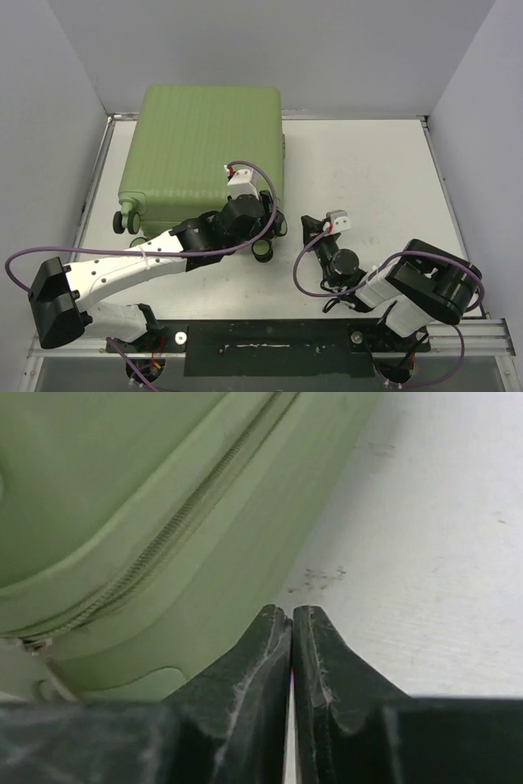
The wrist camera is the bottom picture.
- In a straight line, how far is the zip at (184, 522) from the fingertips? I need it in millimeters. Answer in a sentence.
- It's 66 mm.
